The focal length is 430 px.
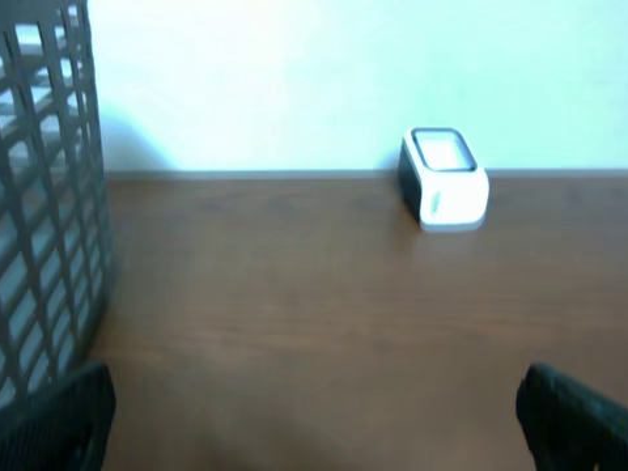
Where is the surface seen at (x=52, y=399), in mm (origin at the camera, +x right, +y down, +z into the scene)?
(-48, 30, 77)

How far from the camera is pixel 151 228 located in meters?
0.497

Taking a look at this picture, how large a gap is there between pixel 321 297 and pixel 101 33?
1.338 ft

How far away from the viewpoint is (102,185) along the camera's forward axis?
14.24 inches

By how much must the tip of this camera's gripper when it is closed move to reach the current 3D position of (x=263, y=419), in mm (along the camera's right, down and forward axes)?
(-35, 97, 206)

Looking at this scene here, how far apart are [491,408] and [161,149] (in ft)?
1.678

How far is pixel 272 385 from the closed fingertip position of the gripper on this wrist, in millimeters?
246

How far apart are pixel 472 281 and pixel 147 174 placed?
45.9 cm

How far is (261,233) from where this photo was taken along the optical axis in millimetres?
499

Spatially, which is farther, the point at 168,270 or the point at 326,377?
the point at 168,270

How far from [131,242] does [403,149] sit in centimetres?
35.2

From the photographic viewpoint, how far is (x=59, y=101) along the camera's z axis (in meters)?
0.249

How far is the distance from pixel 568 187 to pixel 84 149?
25.95 inches

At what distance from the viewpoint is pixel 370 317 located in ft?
1.289

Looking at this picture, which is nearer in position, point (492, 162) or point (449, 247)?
point (449, 247)

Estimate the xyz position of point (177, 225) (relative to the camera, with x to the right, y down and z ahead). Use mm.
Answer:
(-163, -12, 505)

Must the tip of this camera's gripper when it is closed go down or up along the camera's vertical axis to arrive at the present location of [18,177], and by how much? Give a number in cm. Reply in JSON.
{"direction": "up", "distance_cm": 6.2}

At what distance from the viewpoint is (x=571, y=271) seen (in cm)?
46.9

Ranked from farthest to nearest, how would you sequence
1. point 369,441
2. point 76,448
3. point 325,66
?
point 325,66
point 369,441
point 76,448

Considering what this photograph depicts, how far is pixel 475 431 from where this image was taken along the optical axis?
302mm

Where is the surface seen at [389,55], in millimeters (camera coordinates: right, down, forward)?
(100, -241, 567)

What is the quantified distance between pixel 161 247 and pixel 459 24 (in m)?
0.472

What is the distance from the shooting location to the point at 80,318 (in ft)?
1.057

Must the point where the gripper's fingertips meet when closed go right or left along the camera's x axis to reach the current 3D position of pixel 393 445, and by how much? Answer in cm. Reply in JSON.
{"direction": "right", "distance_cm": 5.5}

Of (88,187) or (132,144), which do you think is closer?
(88,187)

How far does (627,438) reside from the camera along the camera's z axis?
0.064 m

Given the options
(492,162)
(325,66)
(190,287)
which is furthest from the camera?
(492,162)
